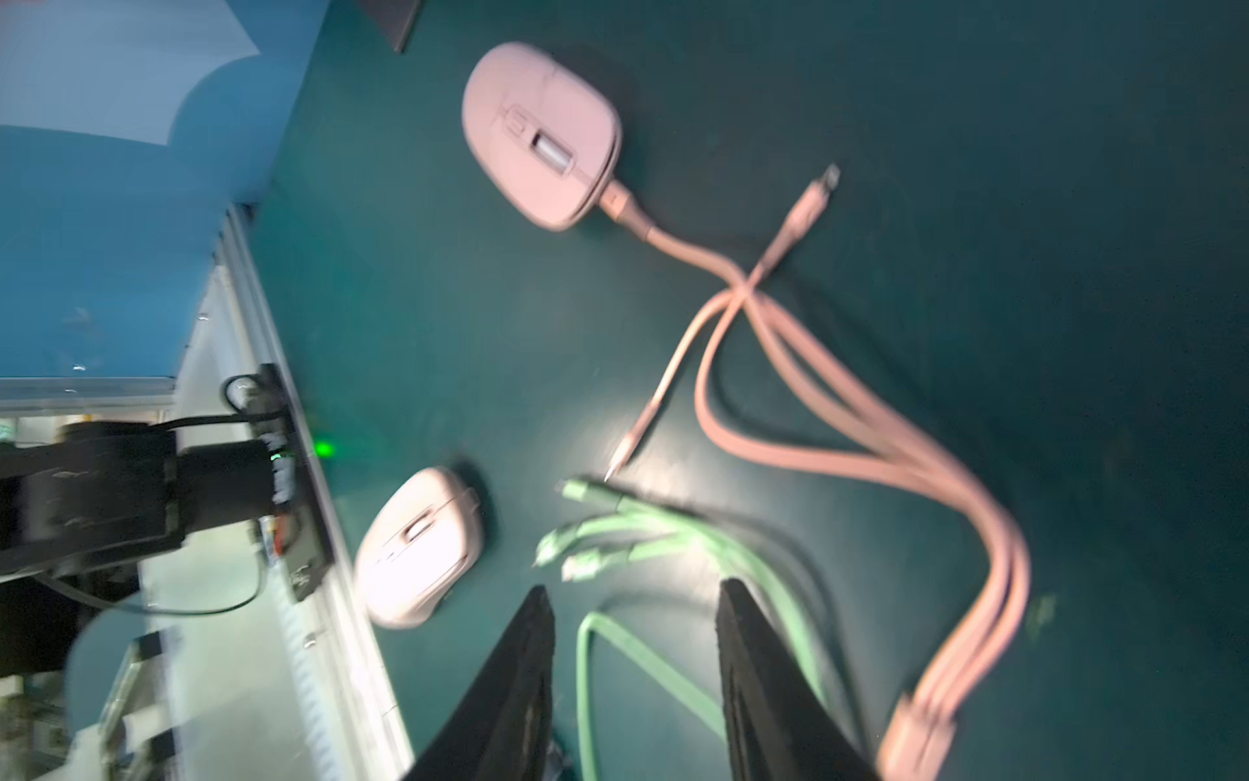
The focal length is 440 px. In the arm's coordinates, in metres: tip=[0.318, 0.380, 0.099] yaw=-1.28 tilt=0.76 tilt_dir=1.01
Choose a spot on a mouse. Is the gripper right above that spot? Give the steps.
Mouse: at (423, 541)
Going straight down, the gripper lands at: (748, 524)
Error right in the picture ≈ -0.172 m
Error up in the picture ≈ -0.027 m
Picture right, in the arm's axes = (cos(yaw), sin(yaw)) = (cos(-1.28), sin(-1.28)) = (0.287, -0.958)
Picture up, in the arm's axes = (-sin(yaw), cos(yaw)) = (0.958, 0.287)
Move = error right × picture right + error up × picture up = -0.172 × (0.287, -0.958) + (-0.027) × (0.958, 0.287) = (-0.075, 0.157) m
New position = tip + move = (0.318, 0.380) + (-0.075, 0.157) = (0.243, 0.537) m
Distance to move = √((-0.075)² + 0.157²) = 0.174 m
Lined up (within 0.02 m)? 0.174 ≥ 0.02, so no
